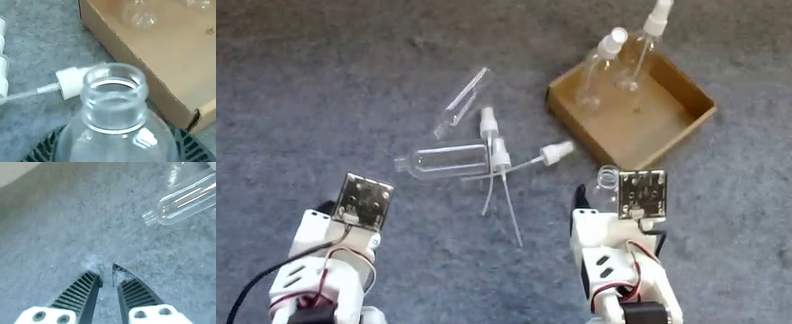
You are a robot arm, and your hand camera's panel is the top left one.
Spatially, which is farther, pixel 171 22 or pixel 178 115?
pixel 171 22

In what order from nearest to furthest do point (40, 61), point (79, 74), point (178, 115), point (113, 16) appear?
point (178, 115) < point (79, 74) < point (40, 61) < point (113, 16)

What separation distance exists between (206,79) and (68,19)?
0.143 meters

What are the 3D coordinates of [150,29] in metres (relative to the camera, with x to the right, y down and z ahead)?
(0.041, -0.049, 0.274)

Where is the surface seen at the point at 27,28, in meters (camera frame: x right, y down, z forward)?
(-0.079, -0.051, 0.279)

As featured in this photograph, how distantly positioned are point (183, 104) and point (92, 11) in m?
0.111

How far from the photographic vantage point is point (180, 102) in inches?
7.23

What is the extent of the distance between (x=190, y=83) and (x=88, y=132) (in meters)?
0.154

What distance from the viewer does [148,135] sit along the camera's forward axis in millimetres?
104

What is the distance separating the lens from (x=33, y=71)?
0.816 ft

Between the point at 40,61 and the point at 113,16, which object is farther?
the point at 113,16

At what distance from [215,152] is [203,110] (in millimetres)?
47

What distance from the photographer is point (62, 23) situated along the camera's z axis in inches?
11.13

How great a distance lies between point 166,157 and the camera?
0.339ft

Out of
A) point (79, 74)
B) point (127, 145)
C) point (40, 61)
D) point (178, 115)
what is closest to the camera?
point (127, 145)

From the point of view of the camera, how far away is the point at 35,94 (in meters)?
0.232

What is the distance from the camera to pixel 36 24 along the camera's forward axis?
0.925 ft

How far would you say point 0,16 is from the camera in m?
0.290

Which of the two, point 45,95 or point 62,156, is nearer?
point 62,156

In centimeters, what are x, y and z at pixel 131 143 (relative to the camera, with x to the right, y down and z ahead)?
(0.8, 2.2, 10.1)

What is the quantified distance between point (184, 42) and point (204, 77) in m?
0.042

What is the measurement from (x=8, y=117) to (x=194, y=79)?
153mm

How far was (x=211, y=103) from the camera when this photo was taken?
179 mm
